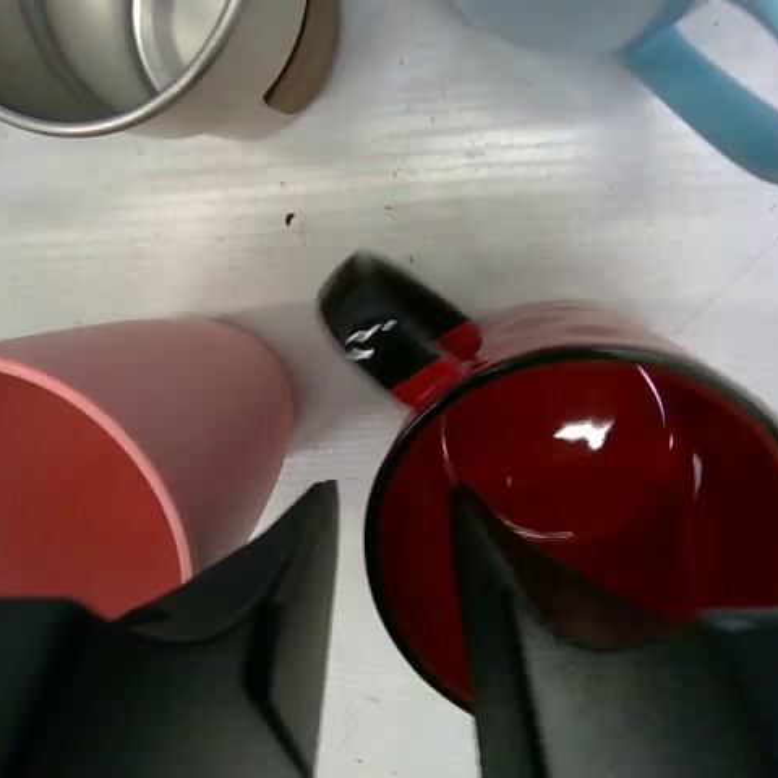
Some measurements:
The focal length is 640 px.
The arm sets a ruler down so it separates the red mug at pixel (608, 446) from the pink cup. Which side of the ruler is the red mug on in the image, left or right?
right
Suppose a calibration error shifted a marker from the red mug to the pink cup. In which direction is the shift, left or right?
left
